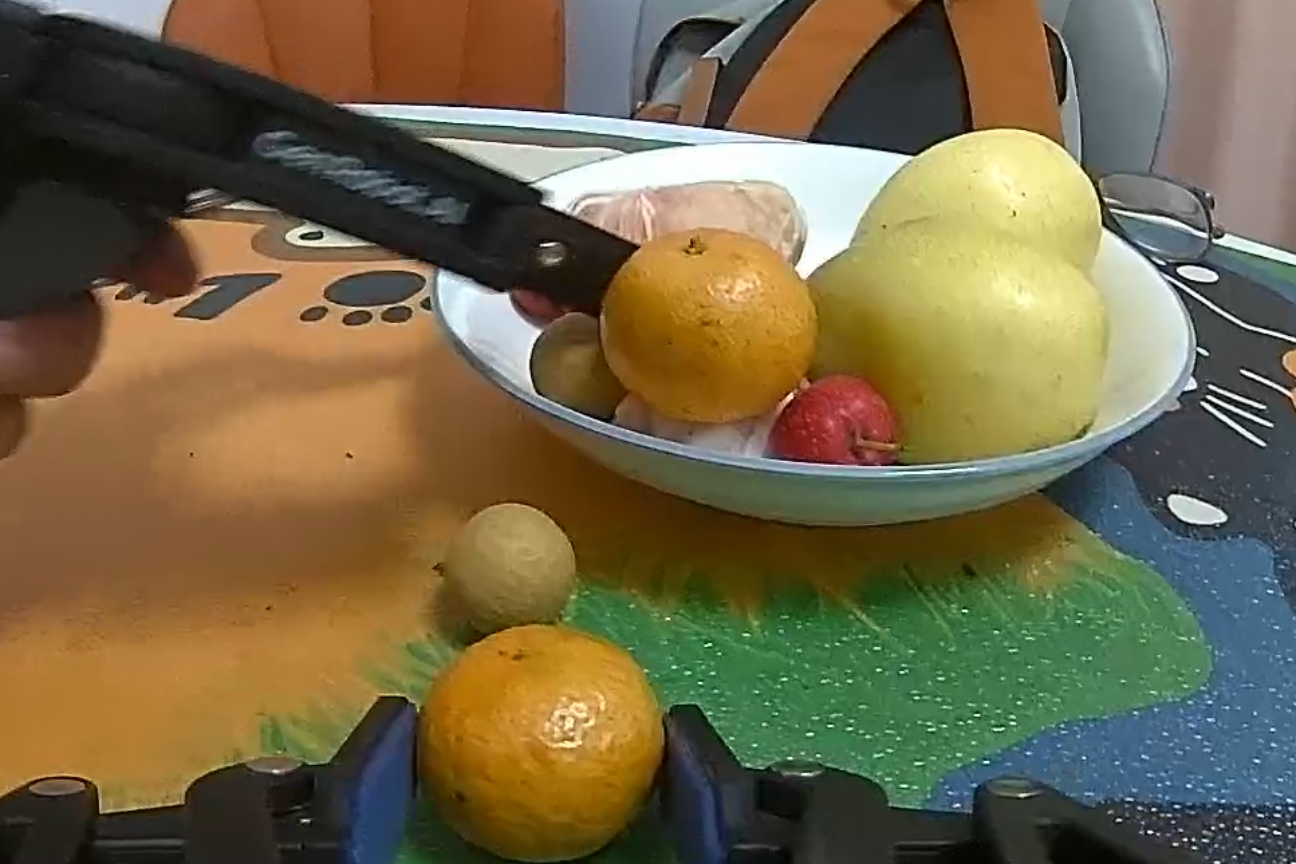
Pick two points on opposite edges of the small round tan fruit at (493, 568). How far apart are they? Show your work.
Actual size ≈ 2.6 cm
Opposite edges: (444, 578), (574, 554)
Size in pixels = √((574 − 444)² + (578 − 554)²) = 132 px
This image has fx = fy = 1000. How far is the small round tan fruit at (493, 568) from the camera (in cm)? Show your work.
Distance from the camera = focal length × actual size / size in pixels = 1000 × 2.6 / 132 = 19.7 cm
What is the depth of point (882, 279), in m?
0.20
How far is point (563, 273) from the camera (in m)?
0.18
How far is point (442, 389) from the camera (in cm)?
28.9
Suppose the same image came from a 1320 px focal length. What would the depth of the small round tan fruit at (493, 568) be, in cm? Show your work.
Distance from the camera = focal length × actual size / size in pixels = 1320 × 2.6 / 132 = 26.0 cm
